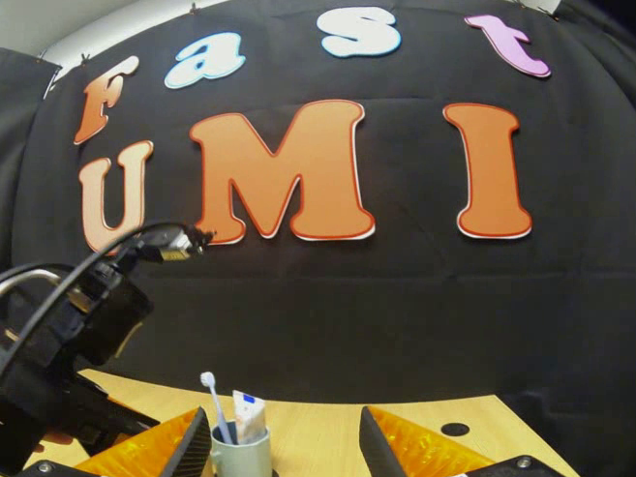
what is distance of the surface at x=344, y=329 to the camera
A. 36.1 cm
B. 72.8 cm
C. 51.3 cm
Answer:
C
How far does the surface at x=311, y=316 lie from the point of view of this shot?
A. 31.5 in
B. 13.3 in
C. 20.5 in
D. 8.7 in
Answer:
C
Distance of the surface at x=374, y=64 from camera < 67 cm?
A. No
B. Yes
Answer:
B
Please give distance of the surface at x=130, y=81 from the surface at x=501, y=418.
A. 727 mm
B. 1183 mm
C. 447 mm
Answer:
B
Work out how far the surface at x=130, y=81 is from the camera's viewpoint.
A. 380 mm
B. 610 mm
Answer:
B
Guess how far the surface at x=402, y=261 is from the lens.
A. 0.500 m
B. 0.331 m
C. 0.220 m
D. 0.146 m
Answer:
A
